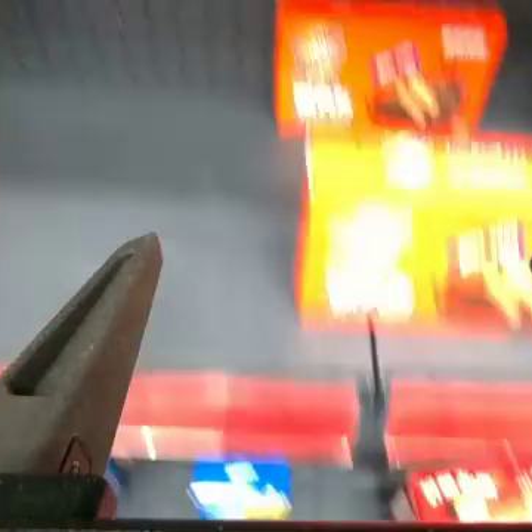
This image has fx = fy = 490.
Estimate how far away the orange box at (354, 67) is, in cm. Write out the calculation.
True span ≈ 18.0 cm
Opposite edges: (275, 67), (497, 67)
Span in the image = 497 − 275 = 222 px
Distance from the camera = focal length × true span ÷ span in the image = 490 × 18.0 ÷ 222 = 39.7 cm
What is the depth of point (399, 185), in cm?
22.8
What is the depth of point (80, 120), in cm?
40.2
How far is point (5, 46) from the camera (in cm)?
42.8
